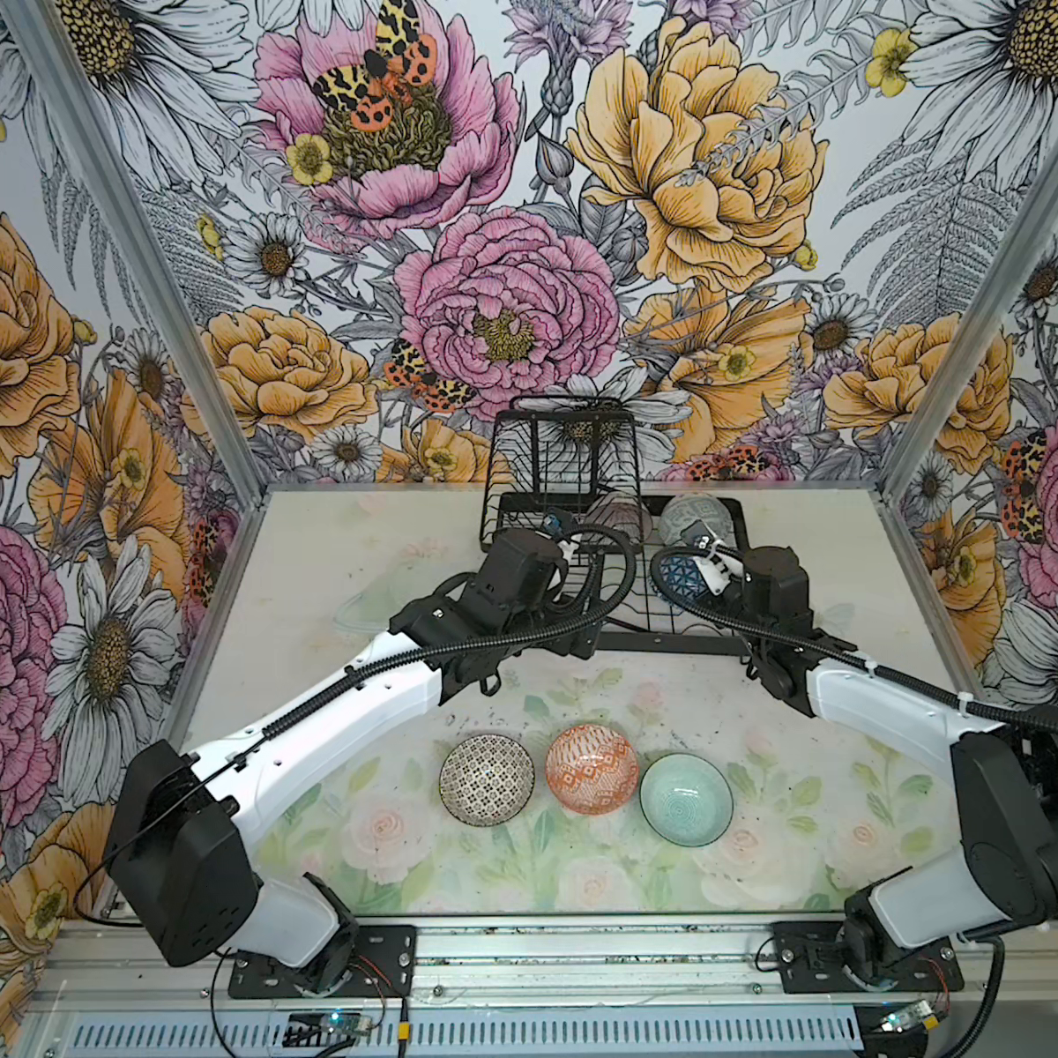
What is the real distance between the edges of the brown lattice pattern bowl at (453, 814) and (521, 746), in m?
0.119
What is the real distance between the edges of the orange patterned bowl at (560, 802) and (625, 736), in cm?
11.8
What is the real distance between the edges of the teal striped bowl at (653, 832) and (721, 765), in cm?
12.0
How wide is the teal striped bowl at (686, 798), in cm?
11.8
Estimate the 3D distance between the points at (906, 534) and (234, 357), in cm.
120.5
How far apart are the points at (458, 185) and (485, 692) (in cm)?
65.9
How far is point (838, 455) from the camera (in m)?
1.242
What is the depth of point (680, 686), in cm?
98.5
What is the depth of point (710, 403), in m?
1.145
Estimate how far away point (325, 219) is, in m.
0.907
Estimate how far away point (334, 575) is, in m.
1.117
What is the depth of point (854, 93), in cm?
80.1
